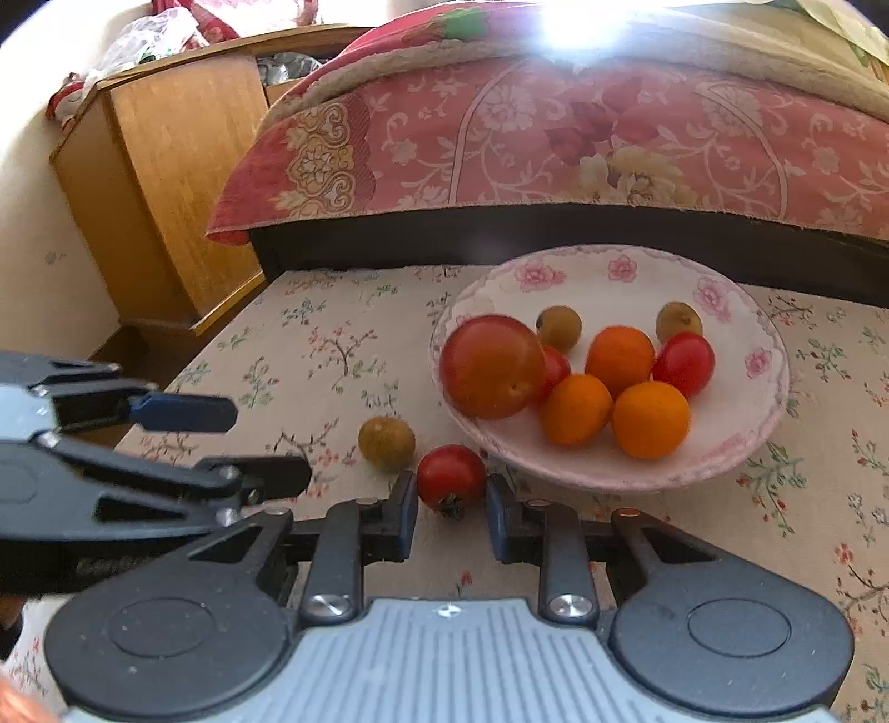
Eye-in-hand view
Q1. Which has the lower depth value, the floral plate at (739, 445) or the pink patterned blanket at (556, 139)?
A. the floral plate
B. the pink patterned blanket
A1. A

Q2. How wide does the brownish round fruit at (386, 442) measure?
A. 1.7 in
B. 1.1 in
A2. B

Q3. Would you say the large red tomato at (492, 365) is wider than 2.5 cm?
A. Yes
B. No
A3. A

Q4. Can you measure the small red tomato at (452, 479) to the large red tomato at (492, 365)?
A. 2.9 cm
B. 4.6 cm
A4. B

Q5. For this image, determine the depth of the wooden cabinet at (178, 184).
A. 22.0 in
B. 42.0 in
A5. A

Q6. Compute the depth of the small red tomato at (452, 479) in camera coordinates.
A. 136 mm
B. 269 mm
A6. A

